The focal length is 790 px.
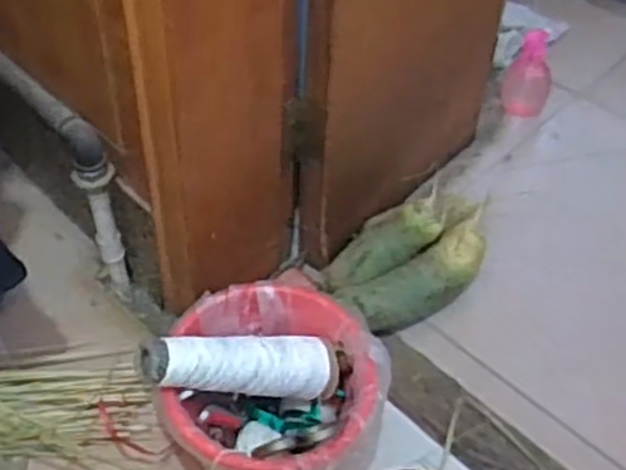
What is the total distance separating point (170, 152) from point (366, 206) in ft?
1.415

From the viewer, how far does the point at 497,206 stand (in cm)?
125.1

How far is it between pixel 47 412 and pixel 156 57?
1.434 feet

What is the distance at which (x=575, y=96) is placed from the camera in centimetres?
149.3

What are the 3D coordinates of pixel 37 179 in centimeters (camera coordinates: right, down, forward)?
(-45.9, -9.1, 126.4)

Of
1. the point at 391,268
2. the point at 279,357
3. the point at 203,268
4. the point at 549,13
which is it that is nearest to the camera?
the point at 279,357

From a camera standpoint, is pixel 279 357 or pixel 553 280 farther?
pixel 553 280

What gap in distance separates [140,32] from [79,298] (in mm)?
505

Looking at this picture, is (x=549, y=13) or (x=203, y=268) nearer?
(x=203, y=268)

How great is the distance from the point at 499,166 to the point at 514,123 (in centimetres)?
12.1

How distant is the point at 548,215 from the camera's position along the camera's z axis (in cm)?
123.3

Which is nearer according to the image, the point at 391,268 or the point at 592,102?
the point at 391,268

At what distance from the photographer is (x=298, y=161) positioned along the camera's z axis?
1.054 meters

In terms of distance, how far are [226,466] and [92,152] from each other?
38.5cm

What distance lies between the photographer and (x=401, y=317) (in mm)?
1053

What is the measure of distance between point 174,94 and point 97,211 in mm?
282

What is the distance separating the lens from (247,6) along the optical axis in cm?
79.6

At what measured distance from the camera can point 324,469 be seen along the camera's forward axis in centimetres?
78.7

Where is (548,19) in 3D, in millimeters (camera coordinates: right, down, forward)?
(469, -436, 1603)

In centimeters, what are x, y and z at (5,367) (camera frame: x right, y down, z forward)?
(-40.1, 17.2, 101.5)

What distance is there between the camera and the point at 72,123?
2.968 feet

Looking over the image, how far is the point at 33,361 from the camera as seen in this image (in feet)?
3.440

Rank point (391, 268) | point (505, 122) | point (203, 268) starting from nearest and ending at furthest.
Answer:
point (203, 268)
point (391, 268)
point (505, 122)
